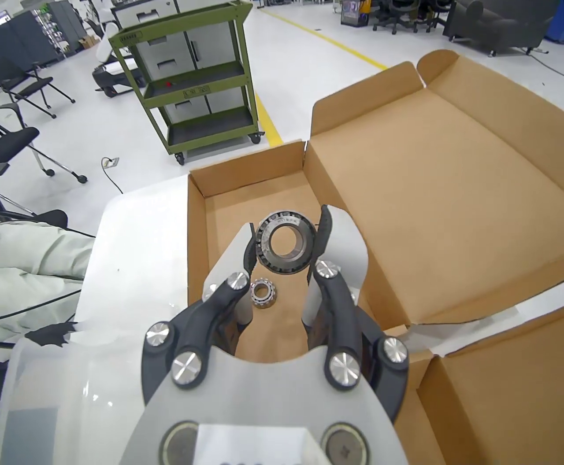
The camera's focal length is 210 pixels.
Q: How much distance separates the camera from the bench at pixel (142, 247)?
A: ~371 mm
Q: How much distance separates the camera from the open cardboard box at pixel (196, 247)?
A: ~294 mm
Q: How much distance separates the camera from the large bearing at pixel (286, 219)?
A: ~128 mm
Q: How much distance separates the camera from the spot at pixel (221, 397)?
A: ~53 mm
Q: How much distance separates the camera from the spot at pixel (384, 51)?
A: ~2273 mm
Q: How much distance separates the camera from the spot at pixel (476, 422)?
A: ~130 mm
